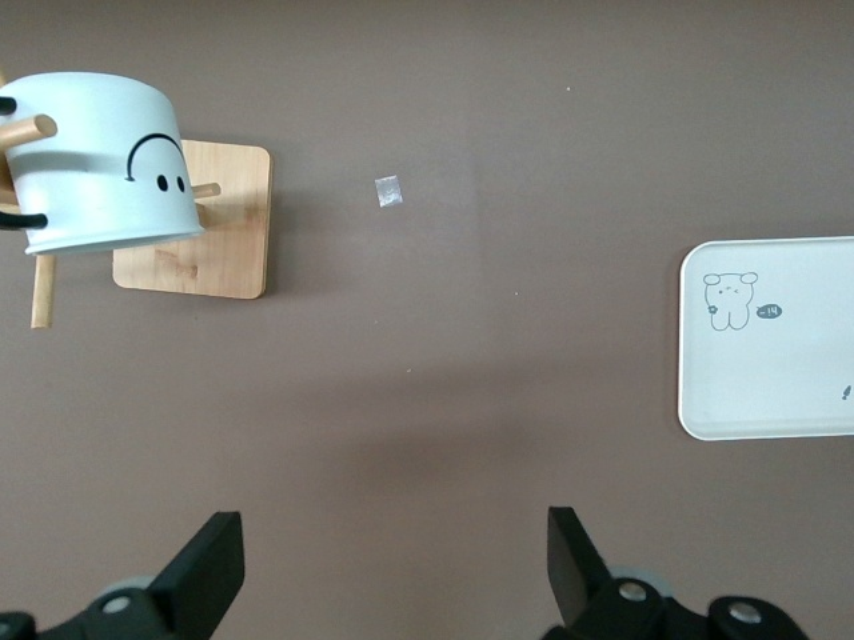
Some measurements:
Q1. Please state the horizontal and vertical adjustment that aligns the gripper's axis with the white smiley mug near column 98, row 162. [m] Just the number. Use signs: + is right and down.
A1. (-0.165, -0.139)

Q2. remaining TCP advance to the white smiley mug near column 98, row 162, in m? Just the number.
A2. 0.117

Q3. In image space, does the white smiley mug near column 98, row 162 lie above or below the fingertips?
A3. above

